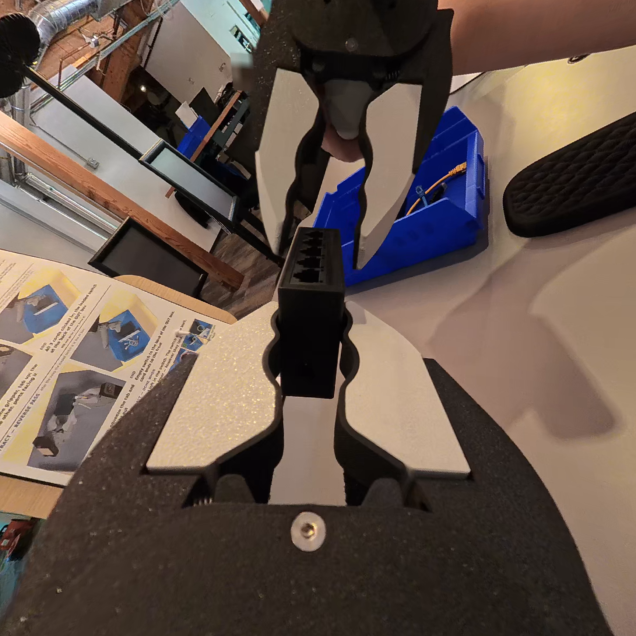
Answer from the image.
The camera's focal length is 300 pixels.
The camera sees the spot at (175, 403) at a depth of 75 mm.
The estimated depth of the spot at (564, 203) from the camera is 345 mm.
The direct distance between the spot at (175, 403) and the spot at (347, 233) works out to 636 mm.
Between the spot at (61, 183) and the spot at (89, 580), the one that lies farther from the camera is the spot at (61, 183).
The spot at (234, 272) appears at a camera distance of 3317 mm.
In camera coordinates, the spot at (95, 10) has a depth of 3408 mm.
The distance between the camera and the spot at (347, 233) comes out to 669 mm.
